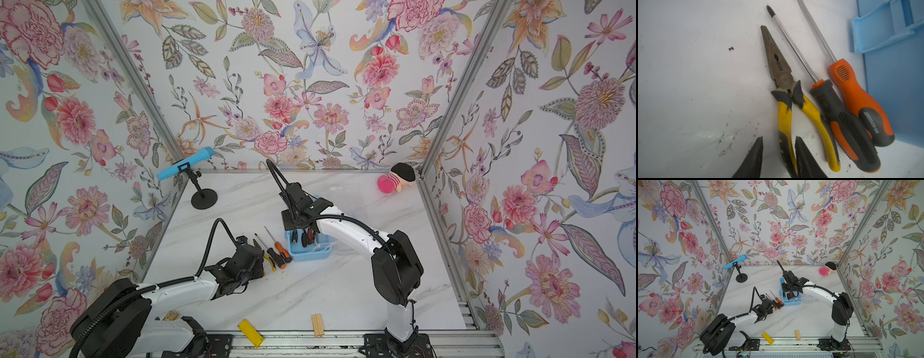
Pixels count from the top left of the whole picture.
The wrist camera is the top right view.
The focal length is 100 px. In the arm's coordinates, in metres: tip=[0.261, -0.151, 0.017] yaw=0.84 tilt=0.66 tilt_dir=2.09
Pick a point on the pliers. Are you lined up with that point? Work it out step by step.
Pliers: at (781, 73)
Going straight down, the gripper lands at: (778, 143)
Offset right in the picture ≈ 0.002 m
Offset up in the picture ≈ 0.064 m
Picture right, in the arm's axes = (cos(yaw), sin(yaw)) = (cos(0.84), sin(0.84)) = (0.667, 0.745)
Picture up, in the arm's axes = (-sin(yaw), cos(yaw)) = (-0.745, 0.667)
Move = offset right * picture right + offset up * picture up = 0.002 * (0.667, 0.745) + 0.064 * (-0.745, 0.667) = (-0.046, 0.044) m
Target = tip + move = (0.261, -0.151) + (-0.046, 0.044) = (0.215, -0.107) m
Distance to move = sqrt((-0.046)^2 + 0.044^2) = 0.064 m
Lined up (within 0.02 m)? 0.064 >= 0.02, so no
